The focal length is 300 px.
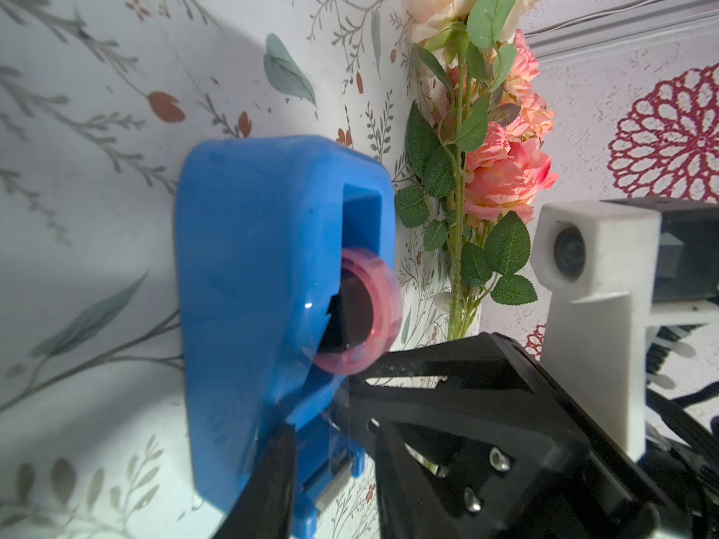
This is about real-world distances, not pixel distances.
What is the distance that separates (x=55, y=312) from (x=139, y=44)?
66mm

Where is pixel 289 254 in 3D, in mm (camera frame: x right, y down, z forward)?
(-17, -3, 72)

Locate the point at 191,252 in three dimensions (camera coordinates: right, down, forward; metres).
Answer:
(-0.049, -0.005, 0.084)

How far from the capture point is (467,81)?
0.223 meters

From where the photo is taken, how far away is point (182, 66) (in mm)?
84

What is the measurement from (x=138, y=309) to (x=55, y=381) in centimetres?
2.2

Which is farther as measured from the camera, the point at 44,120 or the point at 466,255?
the point at 466,255

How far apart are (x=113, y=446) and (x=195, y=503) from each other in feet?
0.128

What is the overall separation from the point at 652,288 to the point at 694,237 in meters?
0.018

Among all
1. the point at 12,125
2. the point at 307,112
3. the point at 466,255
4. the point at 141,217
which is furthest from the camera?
the point at 466,255

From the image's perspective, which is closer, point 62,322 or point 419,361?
point 62,322

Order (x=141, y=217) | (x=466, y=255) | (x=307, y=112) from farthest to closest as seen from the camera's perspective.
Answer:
(x=466, y=255) → (x=307, y=112) → (x=141, y=217)

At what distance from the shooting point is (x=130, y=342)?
3.12 inches

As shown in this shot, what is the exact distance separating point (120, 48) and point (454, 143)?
0.196m

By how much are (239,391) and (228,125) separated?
0.258 feet

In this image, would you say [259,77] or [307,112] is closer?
[259,77]

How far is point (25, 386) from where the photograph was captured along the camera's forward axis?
0.206ft

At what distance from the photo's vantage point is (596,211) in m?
0.108

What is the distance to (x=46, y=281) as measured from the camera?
6.4 cm

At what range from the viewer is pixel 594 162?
0.530 metres

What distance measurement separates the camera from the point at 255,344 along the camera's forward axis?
0.079m

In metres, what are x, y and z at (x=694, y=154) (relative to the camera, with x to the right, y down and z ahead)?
(0.492, -0.159, 0.472)

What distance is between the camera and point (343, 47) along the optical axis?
0.146m
